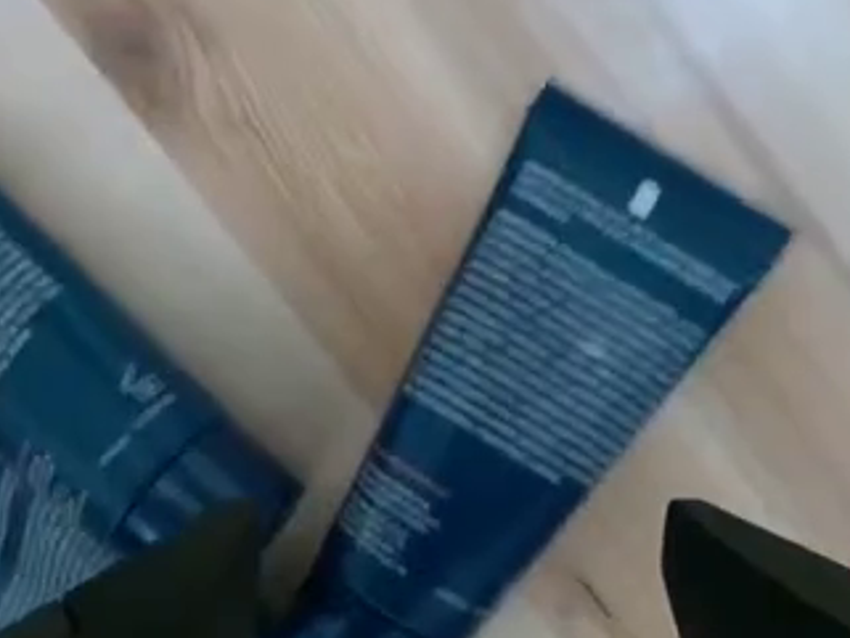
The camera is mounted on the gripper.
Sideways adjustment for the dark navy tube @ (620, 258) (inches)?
I'd say 0.9 inches right.
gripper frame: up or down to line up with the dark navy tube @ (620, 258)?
You'd move up.
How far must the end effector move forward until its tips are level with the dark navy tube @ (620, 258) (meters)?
Looks like 0.028 meters.
